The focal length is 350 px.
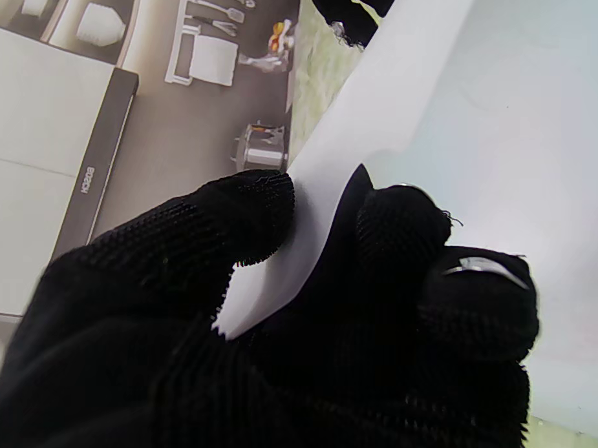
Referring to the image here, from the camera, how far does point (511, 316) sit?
0.07 metres

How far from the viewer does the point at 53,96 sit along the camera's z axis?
0.57 m

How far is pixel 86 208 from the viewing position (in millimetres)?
565

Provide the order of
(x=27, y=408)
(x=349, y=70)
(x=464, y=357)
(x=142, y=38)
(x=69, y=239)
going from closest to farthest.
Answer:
(x=27, y=408) → (x=464, y=357) → (x=349, y=70) → (x=69, y=239) → (x=142, y=38)

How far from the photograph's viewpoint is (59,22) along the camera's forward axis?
0.60 metres

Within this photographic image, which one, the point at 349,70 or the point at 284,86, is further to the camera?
the point at 284,86

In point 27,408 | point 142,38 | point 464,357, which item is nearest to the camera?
point 27,408

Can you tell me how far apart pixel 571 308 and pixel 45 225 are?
0.64m

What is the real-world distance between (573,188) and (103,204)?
62.6 cm

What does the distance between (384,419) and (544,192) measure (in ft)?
0.47

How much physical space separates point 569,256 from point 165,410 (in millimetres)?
165

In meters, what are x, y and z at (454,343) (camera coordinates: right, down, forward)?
(0.029, 0.022, 0.069)

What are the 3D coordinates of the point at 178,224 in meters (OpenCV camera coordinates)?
(-0.024, 0.000, 0.069)

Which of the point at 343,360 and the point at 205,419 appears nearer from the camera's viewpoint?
the point at 205,419

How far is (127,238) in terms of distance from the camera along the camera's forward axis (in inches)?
2.52

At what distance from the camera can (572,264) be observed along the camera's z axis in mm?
150

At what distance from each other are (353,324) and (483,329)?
2.7 cm

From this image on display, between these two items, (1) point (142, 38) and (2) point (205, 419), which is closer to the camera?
(2) point (205, 419)

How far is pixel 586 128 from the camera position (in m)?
0.15

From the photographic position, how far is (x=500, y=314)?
0.215 feet

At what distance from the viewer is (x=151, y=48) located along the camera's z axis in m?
0.68

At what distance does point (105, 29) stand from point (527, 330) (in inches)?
31.52

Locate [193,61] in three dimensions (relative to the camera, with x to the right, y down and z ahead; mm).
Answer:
(-216, -331, 701)
